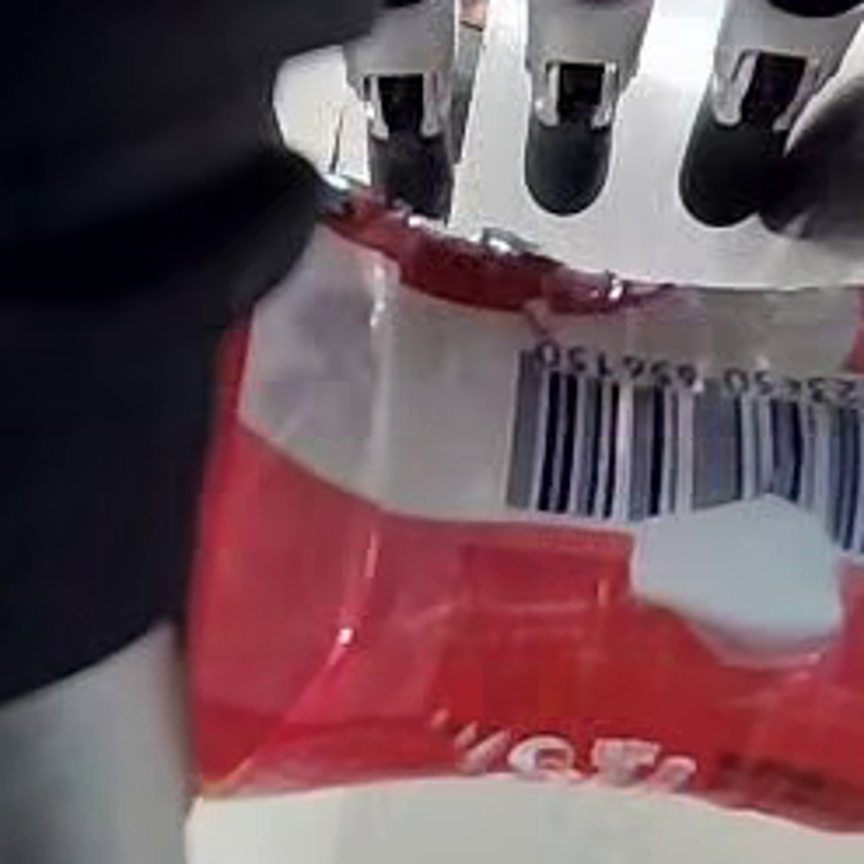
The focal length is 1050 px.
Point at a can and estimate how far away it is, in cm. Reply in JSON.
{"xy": [547, 522], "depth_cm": 9.6}
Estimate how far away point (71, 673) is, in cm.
6.4
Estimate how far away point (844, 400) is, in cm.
10.5
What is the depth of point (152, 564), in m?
0.065
